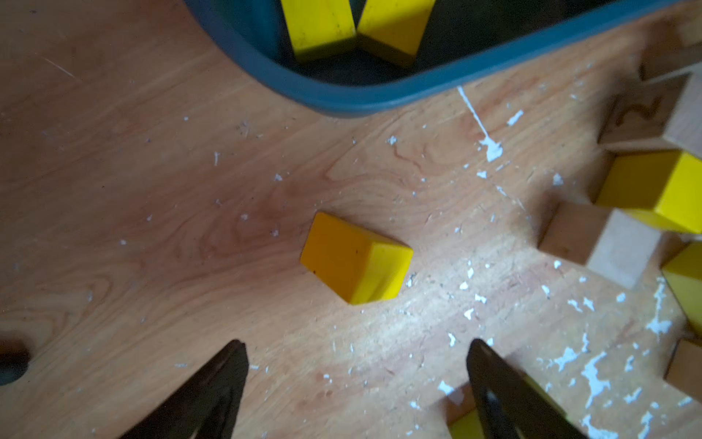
What is the distance between the surface at (133, 368) and the surface at (200, 162), measured point to point? I need it in mm.
113 mm.
I need to know: is the surface at (200, 162) nearer the camera than the surface at (562, 285) is? Return a boolean.
True
I'd like the distance from the camera to the surface at (337, 192). I need it in mm.
134 mm.
